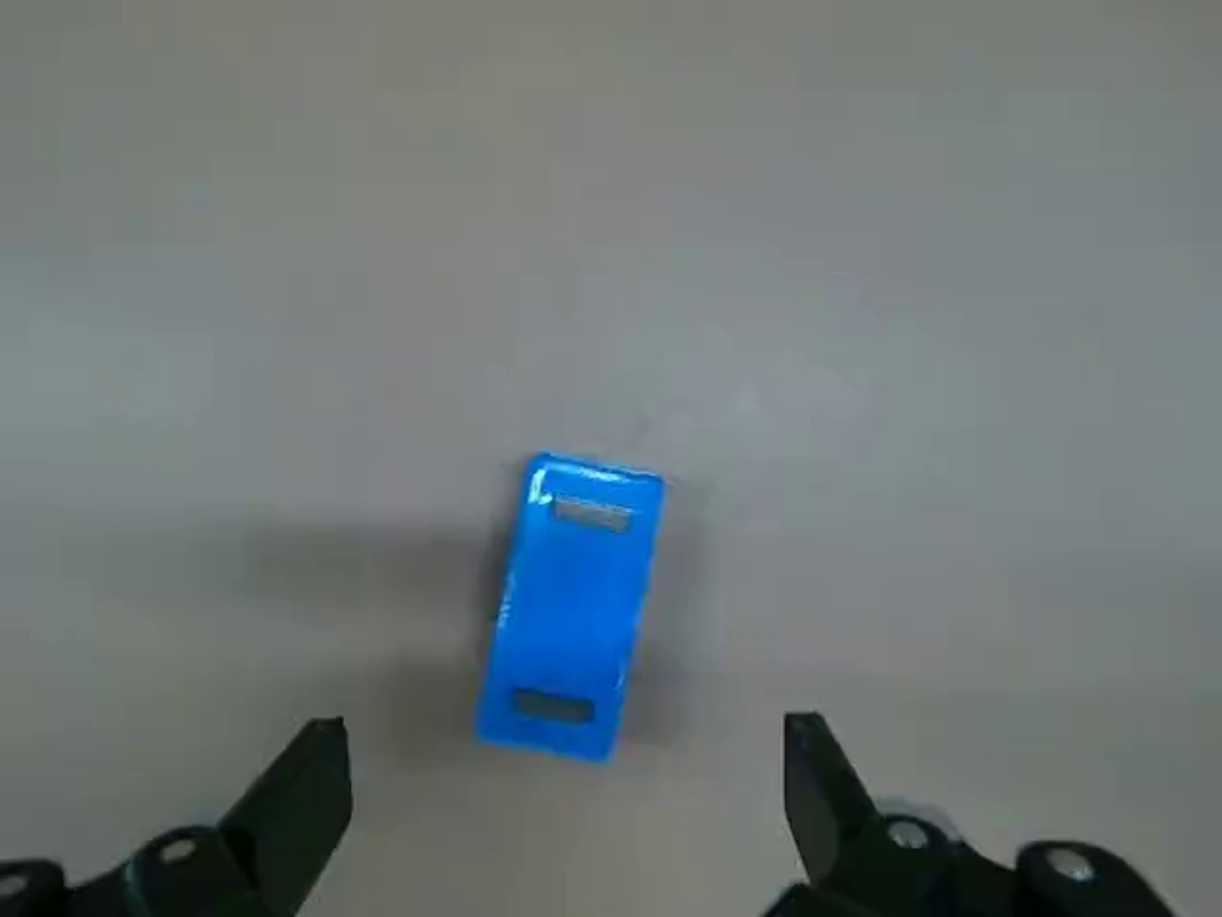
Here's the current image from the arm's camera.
- Let me know the length of the blue eraser. [cm] Roughly is fine. Spell it out.
- Eleven centimetres
- Check whether the blue eraser measures more than 3 centimetres from side to side. Answer yes or no.
- Yes
